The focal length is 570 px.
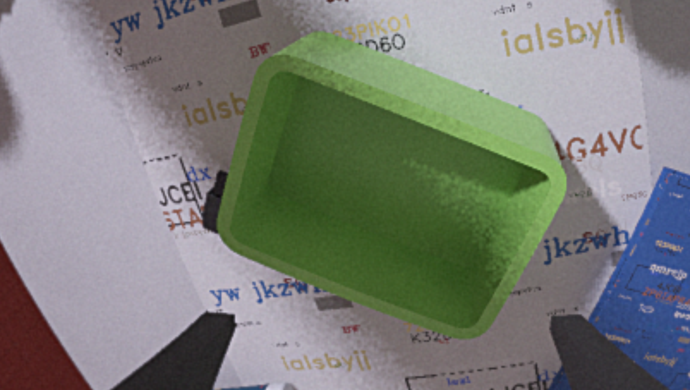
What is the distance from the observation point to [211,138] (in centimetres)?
28.2

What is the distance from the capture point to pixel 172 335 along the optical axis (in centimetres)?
35.1

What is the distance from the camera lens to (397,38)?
241 millimetres

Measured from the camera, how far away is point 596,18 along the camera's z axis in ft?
0.713

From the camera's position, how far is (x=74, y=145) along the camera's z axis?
30.5 cm

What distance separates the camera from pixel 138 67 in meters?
0.274

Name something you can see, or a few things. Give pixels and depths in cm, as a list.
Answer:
- plug (213,201): 28.6 cm
- bin (388,184): 26.8 cm

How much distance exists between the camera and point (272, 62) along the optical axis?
0.202 meters

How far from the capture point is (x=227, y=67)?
0.264 meters
